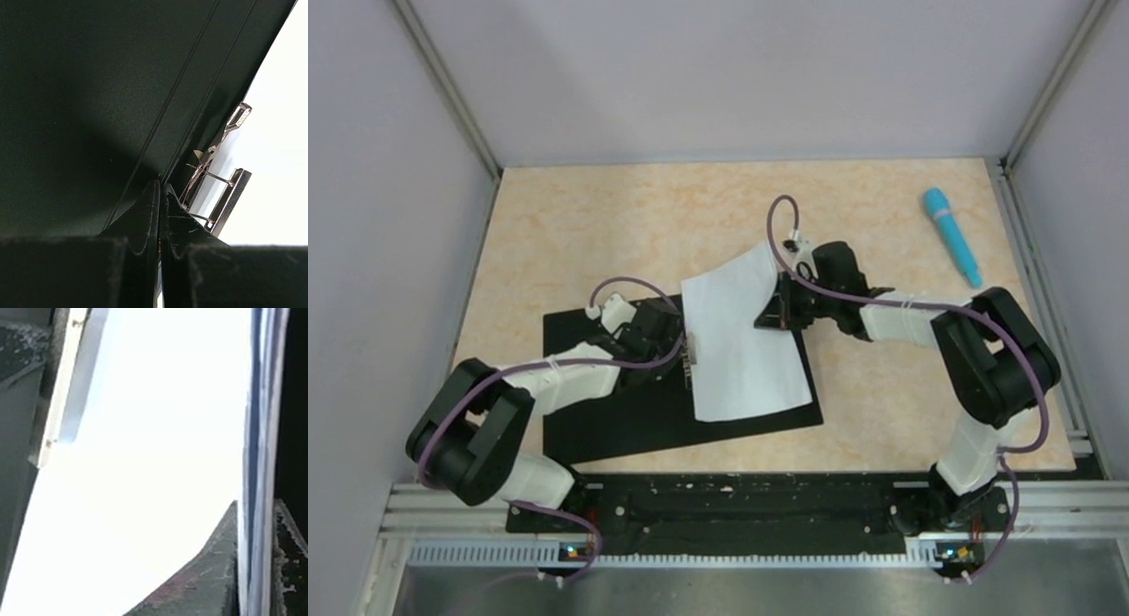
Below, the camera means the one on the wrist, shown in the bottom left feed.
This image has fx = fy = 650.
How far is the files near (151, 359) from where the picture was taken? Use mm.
238 mm
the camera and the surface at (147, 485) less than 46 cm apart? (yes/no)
yes
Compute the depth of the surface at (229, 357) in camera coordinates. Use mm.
206 mm
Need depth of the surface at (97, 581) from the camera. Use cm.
28.5 cm
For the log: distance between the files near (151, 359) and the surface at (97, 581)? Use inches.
4.0 in
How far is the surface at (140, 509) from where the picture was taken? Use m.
0.255 m
